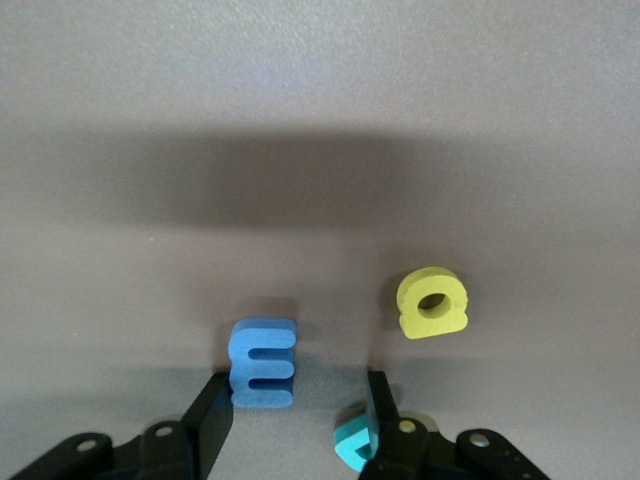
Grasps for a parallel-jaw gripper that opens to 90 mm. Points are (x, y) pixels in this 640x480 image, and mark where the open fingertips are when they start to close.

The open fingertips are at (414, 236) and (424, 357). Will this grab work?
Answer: Yes

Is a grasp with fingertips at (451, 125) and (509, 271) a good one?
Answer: No

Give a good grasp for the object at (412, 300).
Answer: [[366, 314], [490, 285]]

